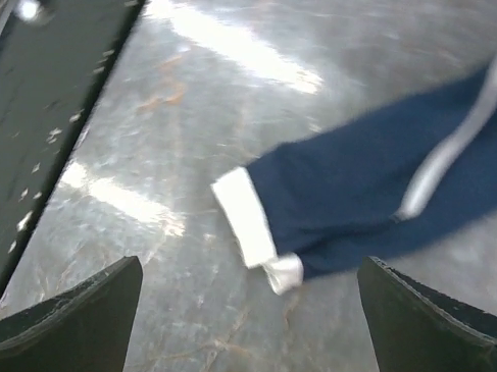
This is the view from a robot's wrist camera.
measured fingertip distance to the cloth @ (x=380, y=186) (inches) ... 5.0
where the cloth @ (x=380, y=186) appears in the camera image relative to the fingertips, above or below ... above
